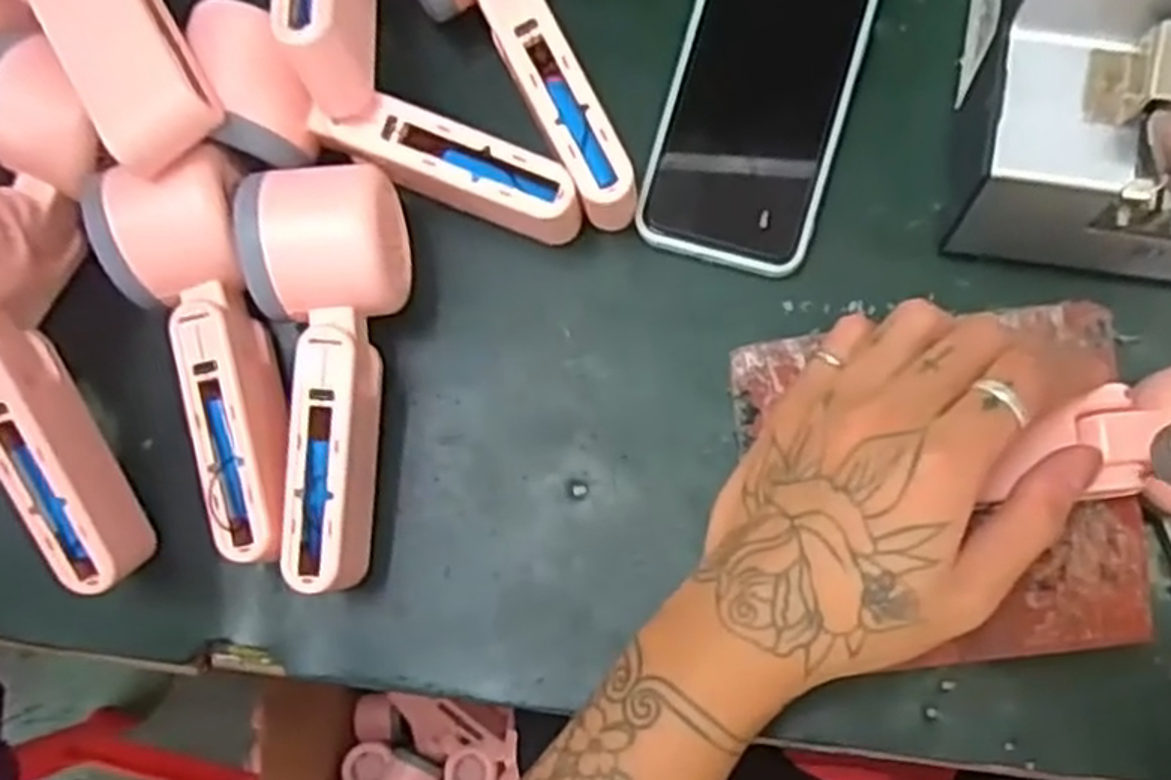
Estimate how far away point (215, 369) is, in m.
0.36
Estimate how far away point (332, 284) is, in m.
0.36
